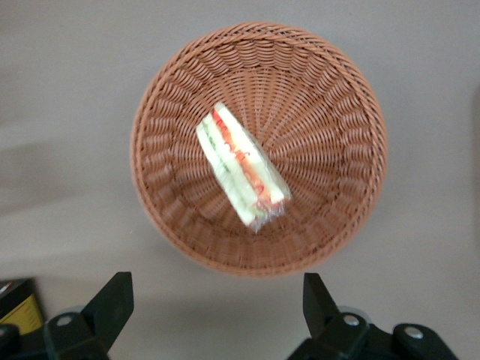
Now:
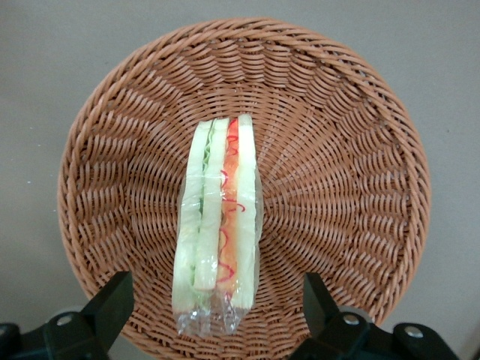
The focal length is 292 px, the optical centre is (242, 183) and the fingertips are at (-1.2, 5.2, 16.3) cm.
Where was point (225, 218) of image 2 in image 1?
[242, 165]
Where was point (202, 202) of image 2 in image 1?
[225, 165]
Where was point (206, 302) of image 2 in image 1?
[259, 209]
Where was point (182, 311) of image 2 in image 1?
[250, 221]
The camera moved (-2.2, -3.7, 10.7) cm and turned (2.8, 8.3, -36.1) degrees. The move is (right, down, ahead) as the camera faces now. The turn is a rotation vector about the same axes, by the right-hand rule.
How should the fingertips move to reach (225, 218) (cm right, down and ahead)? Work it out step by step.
Same point in image 1: (242, 165)
Lens distortion: small
Corrected for the turn = (242, 165) rotated by (-2.8, -8.3, 36.1) degrees = (209, 169)
Disparity in y = 169 − 218 = -49 px
Pixels from centre = 169 − 183 = -14 px
Depth = (focal length × move down − pixels from centre × move ahead) / disparity = (292 × (-3.7) − (-14) × 10.7) / (-49) = (-1080.4 − (-149.8)) / (-49) = -930.6 / (-49) = 19.0 cm
Right of the camera = (x − centre x) × depth / focal length = (225 − 242) × 19.0 / 292 = -1.1 cm
Down from the camera = (y − centre y) × depth / focal length = (218 − 183) × 19.0 / 292 = 2.3 cm
From the fingertips = (right, down, depth) − fingertips = (-1.1, 2.3, 19.0) − (-1.2, 5.2, 16.3) = (0.1, -2.9, 2.7) cm
Between the fingers? no
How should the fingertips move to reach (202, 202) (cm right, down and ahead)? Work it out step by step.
Same point in image 1: (225, 165)
Lens distortion: small
Corrected for the turn = (225, 165) rotated by (-2.8, -8.3, 36.1) degrees = (195, 159)
Disparity in y = 159 − 202 = -43 px
Pixels from centre = 159 − 183 = -24 px
Depth = (focal length × move down − pixels from centre × move ahead) / disparity = (292 × (-3.7) − (-24) × 10.7) / (-43) = (-1080.4 − (-256.8)) / (-43) = -823.6 / (-43) = 19.2 cm
Right of the camera = (x − centre x) × depth / focal length = (202 − 242) × 19.2 / 292 = -2.6 cm
Down from the camera = (y − centre y) × depth / focal length = (202 − 183) × 19.2 / 292 = 1.2 cm
From the fingertips = (right, down, depth) − fingertips = (-2.6, 1.2, 19.2) − (-1.2, 5.2, 16.3) = (-1.4, -4.0, 2.9) cm
Between the fingers? no
